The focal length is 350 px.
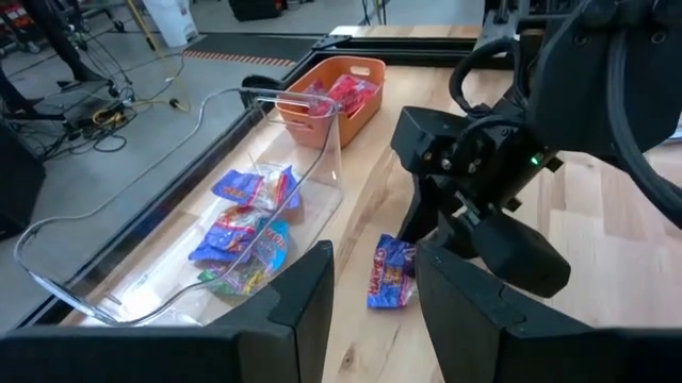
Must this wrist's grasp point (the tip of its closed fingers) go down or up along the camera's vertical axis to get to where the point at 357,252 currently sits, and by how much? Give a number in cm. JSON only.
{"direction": "down", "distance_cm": 3.7}

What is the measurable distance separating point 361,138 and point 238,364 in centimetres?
44.0

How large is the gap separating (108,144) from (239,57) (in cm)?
134.3

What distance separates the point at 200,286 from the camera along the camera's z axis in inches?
12.88

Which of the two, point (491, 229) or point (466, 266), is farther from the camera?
point (491, 229)

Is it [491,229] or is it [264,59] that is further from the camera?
[264,59]

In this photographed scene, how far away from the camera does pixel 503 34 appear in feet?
1.86

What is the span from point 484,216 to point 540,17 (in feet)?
0.41

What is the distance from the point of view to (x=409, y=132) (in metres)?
0.24

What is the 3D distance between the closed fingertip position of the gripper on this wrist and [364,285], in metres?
0.21

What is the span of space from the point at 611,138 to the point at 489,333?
0.15 meters

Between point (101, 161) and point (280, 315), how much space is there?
267.8 cm

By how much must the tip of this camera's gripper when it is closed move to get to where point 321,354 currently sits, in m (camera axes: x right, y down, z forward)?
(-0.016, 0.019, -0.027)

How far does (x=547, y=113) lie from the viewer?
0.540 ft

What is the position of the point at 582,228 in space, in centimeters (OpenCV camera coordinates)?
(21.6, 3.0, 31.0)

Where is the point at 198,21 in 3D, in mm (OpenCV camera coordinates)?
(-1727, -2057, 4067)

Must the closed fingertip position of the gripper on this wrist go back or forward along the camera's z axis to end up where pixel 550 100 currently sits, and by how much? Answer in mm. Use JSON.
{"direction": "forward", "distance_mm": 53}

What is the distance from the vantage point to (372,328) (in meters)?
0.28

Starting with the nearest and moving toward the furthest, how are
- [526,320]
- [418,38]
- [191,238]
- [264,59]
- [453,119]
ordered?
1. [526,320]
2. [453,119]
3. [191,238]
4. [418,38]
5. [264,59]

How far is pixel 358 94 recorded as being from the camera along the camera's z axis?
463 millimetres

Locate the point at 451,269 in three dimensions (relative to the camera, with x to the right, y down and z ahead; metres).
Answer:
(0.026, 0.018, 0.083)

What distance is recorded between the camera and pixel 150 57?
347.0cm

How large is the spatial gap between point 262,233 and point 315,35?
3204mm

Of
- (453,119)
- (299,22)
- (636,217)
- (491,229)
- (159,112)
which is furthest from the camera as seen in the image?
(299,22)

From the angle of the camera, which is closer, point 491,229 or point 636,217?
point 491,229

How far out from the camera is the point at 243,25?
12.372ft

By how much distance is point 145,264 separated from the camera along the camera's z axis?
1.200 ft
